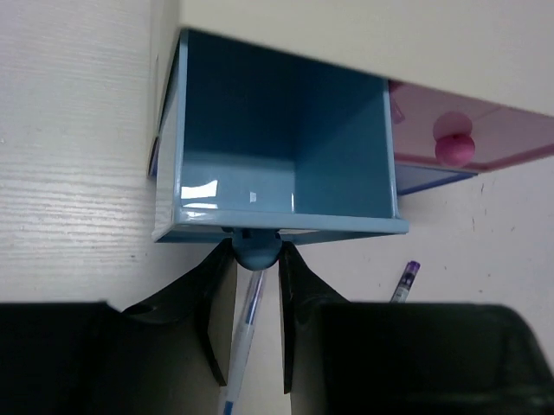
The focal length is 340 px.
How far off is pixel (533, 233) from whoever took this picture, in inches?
Somewhere near 15 inches.

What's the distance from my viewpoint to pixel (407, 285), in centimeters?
Somewhere near 29 centimeters.

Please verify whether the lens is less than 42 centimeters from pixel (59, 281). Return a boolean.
True

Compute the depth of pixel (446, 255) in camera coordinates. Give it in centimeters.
Roughly 33 centimeters.

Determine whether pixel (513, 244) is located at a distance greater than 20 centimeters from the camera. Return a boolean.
True

